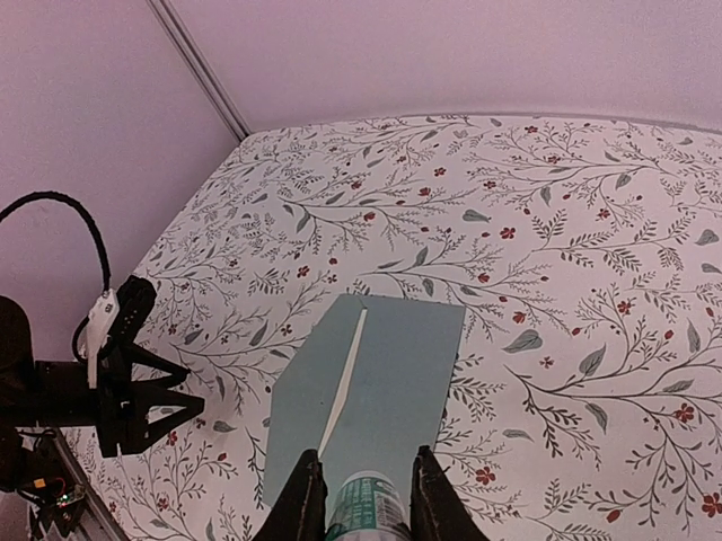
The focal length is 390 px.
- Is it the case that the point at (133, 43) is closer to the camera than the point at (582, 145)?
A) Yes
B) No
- B
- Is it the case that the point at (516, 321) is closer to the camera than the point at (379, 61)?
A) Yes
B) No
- A
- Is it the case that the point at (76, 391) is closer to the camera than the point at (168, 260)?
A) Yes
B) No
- A
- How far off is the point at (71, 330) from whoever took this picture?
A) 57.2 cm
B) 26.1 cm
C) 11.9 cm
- A
